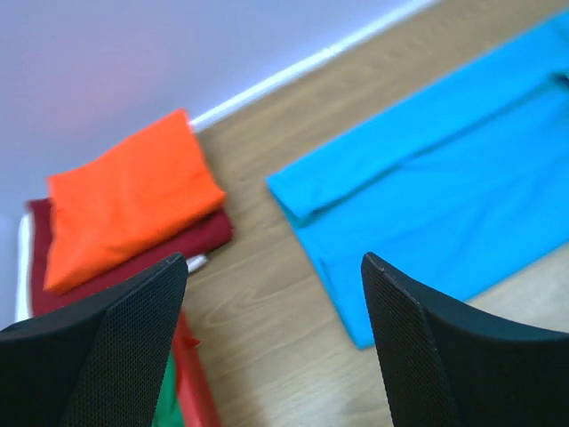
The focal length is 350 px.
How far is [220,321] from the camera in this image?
40.0cm

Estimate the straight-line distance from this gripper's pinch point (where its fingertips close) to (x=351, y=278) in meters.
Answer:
0.243

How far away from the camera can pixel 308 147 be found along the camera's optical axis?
19.20 inches

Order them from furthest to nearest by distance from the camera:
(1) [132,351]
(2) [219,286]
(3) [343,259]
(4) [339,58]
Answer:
(4) [339,58]
(2) [219,286]
(3) [343,259]
(1) [132,351]

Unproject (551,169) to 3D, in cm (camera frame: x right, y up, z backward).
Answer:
(28.0, 5.1, -36.5)

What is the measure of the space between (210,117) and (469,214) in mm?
421

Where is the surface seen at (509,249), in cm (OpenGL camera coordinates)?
(22.0, -3.1, -34.0)

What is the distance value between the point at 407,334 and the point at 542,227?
1.080ft

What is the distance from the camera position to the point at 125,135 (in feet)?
1.876

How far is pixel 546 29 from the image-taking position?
0.455 m

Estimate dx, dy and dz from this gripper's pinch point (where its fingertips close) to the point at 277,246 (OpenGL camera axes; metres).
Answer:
(-0.005, -0.017, -0.276)

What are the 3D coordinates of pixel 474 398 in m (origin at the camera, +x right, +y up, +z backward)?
(0.034, -0.033, -0.063)

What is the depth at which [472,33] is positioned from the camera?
50.0 cm

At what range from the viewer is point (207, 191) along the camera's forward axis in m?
0.425

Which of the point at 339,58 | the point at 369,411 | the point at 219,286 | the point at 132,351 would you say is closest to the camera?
the point at 132,351

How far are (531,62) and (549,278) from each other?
286 millimetres

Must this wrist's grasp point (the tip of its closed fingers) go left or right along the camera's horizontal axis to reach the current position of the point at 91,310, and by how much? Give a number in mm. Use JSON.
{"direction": "left", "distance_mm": 42}

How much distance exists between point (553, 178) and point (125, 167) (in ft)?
1.703

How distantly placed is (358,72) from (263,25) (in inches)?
6.27

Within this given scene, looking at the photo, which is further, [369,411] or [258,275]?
[258,275]

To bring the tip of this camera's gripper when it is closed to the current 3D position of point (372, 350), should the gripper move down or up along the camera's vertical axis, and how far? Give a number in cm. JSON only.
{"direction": "down", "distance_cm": 11.1}

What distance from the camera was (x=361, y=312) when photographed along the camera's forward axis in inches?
13.98

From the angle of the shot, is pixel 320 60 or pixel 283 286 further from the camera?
pixel 320 60

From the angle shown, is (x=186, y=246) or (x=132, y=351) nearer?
(x=132, y=351)

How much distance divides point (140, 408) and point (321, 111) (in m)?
0.472

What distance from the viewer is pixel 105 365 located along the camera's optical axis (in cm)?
8.5

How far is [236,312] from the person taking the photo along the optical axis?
400mm
